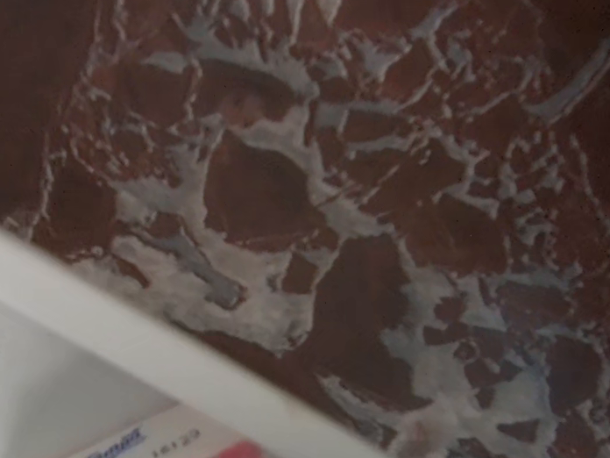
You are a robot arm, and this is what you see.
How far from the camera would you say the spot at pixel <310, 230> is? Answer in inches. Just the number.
5.3
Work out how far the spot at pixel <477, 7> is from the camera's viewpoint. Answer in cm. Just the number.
14.5
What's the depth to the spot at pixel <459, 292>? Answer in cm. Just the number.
15.0
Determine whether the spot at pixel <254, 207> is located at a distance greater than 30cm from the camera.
no
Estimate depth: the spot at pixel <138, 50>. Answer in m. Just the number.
0.119
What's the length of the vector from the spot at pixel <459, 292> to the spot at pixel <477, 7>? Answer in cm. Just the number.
5.6
